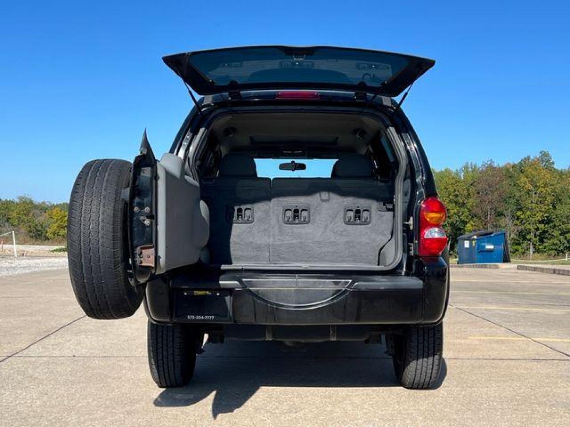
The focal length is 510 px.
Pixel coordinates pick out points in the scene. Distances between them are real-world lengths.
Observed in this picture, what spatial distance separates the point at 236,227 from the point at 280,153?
150cm

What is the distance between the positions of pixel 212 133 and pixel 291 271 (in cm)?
136

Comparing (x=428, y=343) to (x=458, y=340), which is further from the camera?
(x=458, y=340)

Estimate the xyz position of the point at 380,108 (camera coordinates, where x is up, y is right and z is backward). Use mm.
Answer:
(699, 639, -3420)

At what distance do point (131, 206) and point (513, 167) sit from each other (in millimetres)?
78884

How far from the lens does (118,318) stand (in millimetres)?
2840

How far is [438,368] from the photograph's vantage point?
3.39m

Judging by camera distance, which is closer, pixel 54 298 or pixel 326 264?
pixel 326 264

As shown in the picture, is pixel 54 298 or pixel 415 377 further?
pixel 54 298

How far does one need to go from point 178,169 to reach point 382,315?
56.6 inches

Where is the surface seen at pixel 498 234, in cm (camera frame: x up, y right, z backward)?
(-100, 1034, -2473)

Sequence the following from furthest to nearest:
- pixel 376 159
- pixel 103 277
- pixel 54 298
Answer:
pixel 54 298 → pixel 376 159 → pixel 103 277

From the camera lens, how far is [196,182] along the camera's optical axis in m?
3.28

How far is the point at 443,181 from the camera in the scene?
7181cm

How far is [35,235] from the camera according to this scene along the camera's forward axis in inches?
2377

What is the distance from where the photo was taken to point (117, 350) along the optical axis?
15.2 feet

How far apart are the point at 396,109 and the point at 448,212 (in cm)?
6870

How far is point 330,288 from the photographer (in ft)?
9.57

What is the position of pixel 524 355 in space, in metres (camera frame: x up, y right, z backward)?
(-1.26, 2.12, -4.54)

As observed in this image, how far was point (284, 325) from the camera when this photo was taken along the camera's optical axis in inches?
120

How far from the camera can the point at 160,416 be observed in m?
2.99

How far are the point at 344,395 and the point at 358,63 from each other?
7.13 ft

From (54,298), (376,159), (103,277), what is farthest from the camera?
(54,298)
